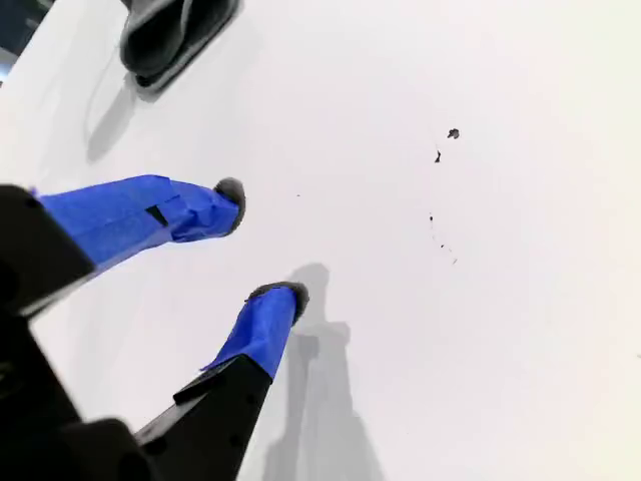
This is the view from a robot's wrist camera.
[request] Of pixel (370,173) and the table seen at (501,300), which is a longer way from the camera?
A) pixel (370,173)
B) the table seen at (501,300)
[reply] A) pixel (370,173)
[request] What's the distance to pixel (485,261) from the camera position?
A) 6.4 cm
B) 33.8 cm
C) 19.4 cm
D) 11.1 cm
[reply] D) 11.1 cm
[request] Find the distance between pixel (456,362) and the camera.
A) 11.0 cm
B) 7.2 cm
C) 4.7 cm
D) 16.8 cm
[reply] A) 11.0 cm
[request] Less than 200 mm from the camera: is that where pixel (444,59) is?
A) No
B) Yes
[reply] B) Yes
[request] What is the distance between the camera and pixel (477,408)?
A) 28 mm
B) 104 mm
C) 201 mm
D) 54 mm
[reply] B) 104 mm
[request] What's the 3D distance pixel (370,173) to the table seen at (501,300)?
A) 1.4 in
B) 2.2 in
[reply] B) 2.2 in
